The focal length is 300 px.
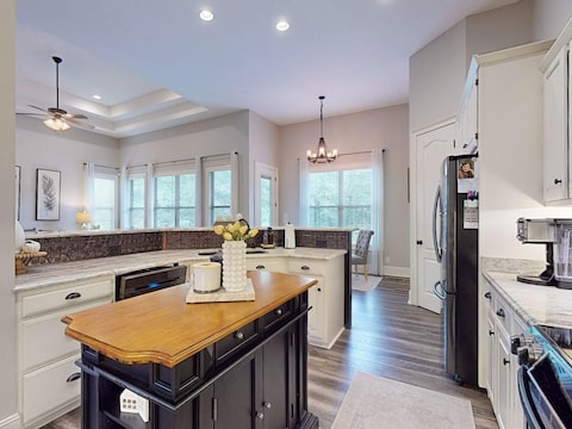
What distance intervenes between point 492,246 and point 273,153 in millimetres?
5432

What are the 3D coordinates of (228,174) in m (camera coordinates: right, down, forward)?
(-1.26, -0.86, 6.37)

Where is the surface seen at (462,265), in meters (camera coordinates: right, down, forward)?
(1.32, 0.38, 2.37)

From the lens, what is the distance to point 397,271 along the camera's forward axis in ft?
20.7

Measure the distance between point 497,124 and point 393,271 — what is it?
4.55 metres

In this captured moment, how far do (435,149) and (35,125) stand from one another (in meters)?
7.44

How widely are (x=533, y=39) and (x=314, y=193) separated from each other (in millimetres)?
4420

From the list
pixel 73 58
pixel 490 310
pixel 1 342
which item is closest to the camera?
pixel 1 342

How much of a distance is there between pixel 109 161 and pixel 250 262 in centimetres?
631

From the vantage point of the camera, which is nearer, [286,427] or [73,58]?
[286,427]

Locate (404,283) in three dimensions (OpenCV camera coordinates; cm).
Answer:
(219, 128, 579)

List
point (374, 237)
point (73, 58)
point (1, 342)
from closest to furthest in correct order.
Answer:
point (1, 342) < point (73, 58) < point (374, 237)

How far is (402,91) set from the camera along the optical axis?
5.54 m

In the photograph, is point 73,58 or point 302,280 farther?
point 73,58

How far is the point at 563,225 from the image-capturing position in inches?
72.2

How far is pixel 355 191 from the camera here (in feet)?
22.1

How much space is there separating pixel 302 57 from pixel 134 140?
5.21 metres

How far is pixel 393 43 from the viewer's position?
4.00m

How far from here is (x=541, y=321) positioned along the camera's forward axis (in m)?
1.23

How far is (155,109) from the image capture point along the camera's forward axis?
246 inches

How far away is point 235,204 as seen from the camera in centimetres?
618

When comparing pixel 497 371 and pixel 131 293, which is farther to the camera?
pixel 131 293

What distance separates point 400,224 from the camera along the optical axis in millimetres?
6235
